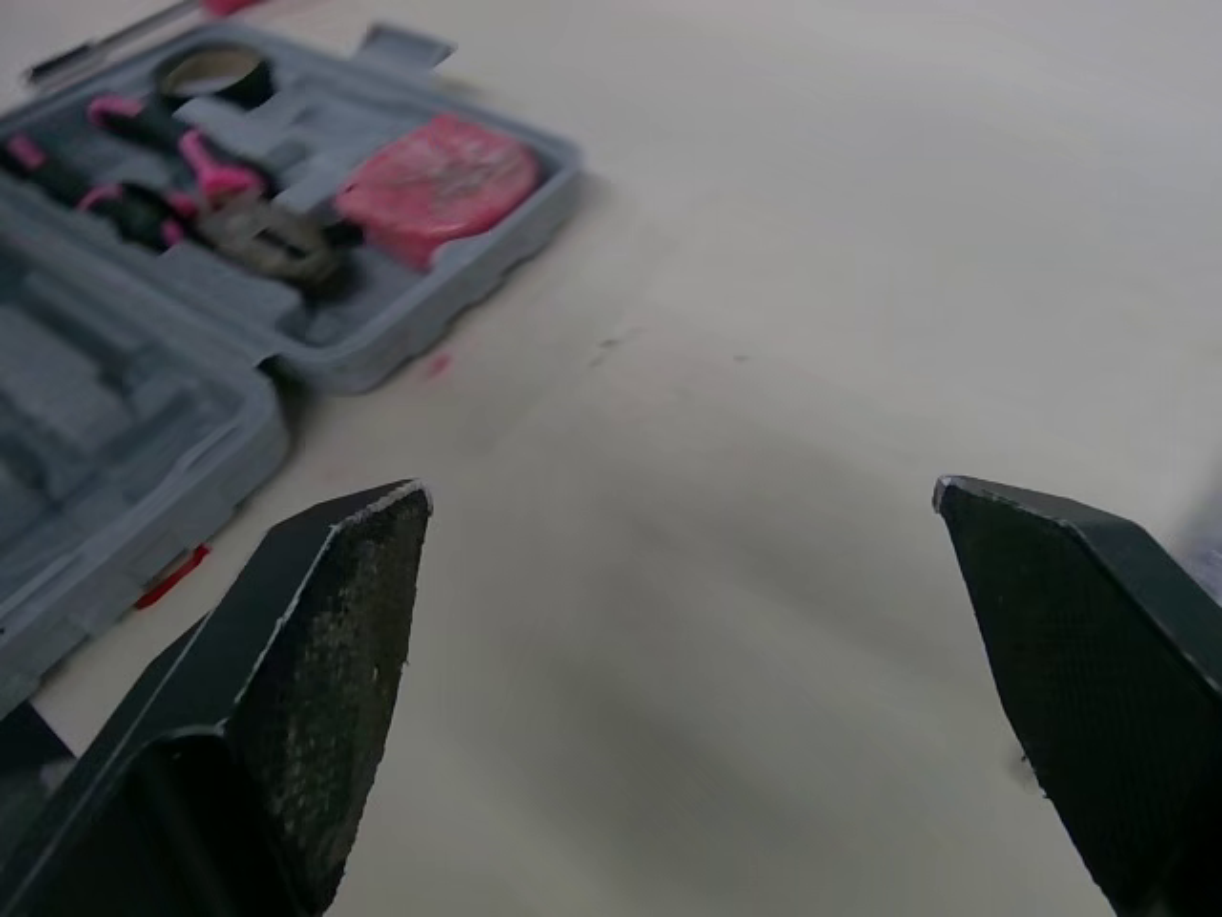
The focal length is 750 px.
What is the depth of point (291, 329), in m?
0.217
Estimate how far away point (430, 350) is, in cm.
22.2
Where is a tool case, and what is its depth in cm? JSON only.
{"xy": [142, 428], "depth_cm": 19.7}
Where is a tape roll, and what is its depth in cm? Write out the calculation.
Location: (231, 71)
Endpoints: (155, 76), (272, 76)
Span in the image = 272 - 155 = 117 px
Real span ~ 4.6 cm
Distance from the camera = focal length * real span / span in the image = 750 * 4.6 / 117 = 29.5 cm
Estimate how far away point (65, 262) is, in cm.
23.4
